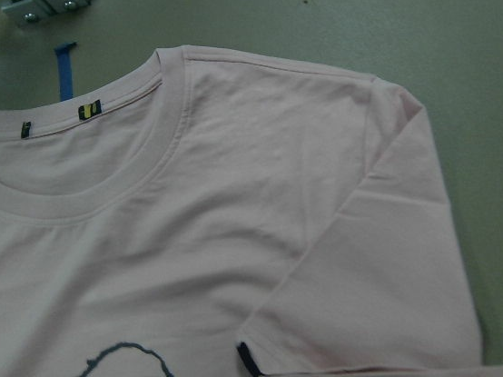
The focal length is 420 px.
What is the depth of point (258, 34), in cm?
30.1
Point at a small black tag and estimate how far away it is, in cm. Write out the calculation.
Location: (86, 111)
Edges: (78, 114), (100, 106)
Span in the image = sqrt((100 - 78)**2 + (114 - 106)**2) = 23 px
Physical span ~ 1.7 cm
Distance from the camera = focal length * physical span / span in the image = 420 * 1.7 / 23 = 31.0 cm
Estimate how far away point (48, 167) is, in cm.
29.2
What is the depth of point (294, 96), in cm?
28.0
